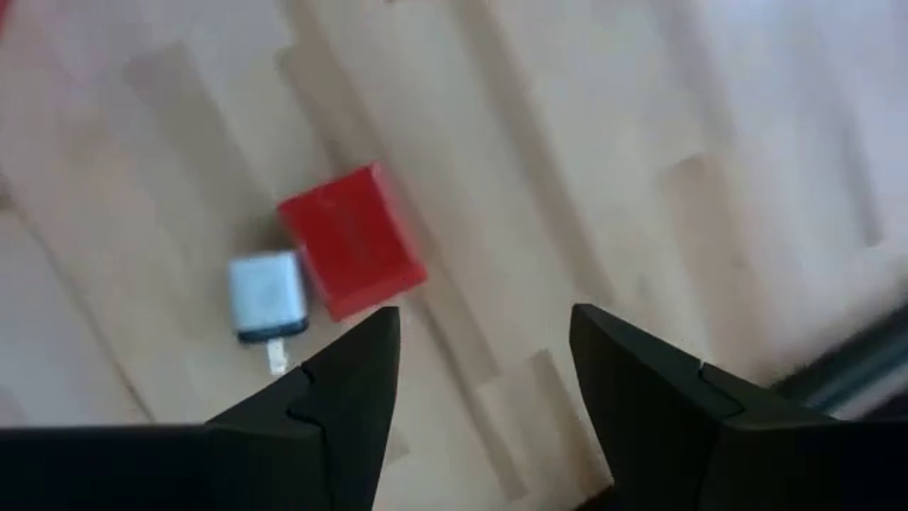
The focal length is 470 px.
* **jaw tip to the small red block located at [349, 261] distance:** 4 inches
